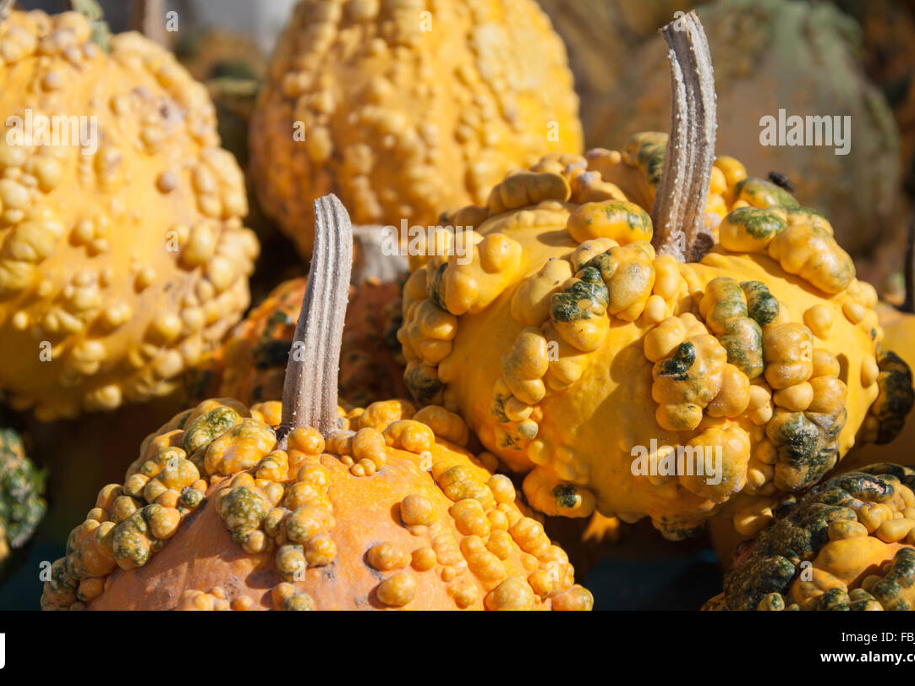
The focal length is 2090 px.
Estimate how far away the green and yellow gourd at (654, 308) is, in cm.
56.6
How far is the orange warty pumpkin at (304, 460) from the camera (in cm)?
55.2
